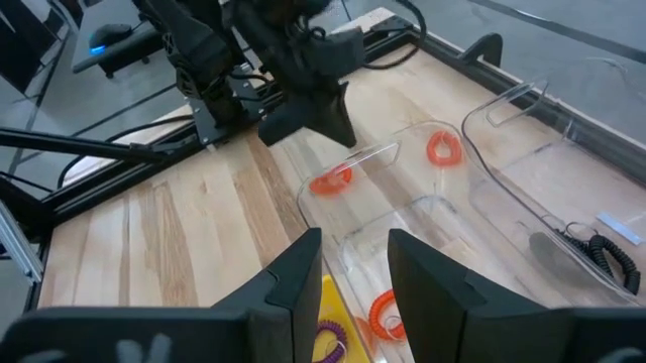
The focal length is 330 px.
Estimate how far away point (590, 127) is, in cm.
37.3
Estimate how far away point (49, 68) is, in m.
3.780
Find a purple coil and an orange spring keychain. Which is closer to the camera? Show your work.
Purple coil: pixel (328, 326), depth ≈ 32.5 cm
Orange spring keychain: pixel (442, 136), depth ≈ 44.8 cm
Compare the depths: 32.5 < 44.8
Closer to the camera: purple coil
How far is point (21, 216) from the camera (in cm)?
51.7
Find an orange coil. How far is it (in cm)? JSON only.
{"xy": [396, 333], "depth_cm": 30.8}
